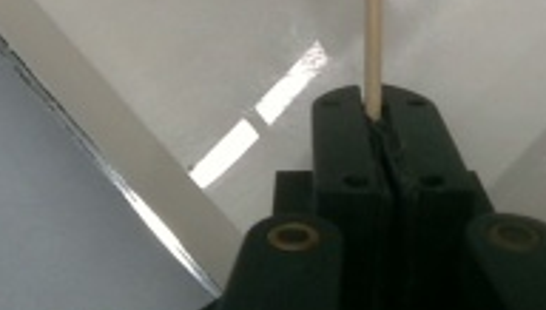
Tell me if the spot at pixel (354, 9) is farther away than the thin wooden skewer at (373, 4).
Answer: yes
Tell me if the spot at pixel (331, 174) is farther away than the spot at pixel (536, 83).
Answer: no
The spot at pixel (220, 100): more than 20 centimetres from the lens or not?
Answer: no
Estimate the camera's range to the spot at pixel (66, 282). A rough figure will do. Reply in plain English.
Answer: The camera is 11 centimetres from the spot at pixel (66, 282).
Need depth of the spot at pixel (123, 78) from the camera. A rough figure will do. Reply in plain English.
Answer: Looks like 12 centimetres.
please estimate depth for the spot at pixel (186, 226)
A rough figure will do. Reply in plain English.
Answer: I'd say 11 centimetres.
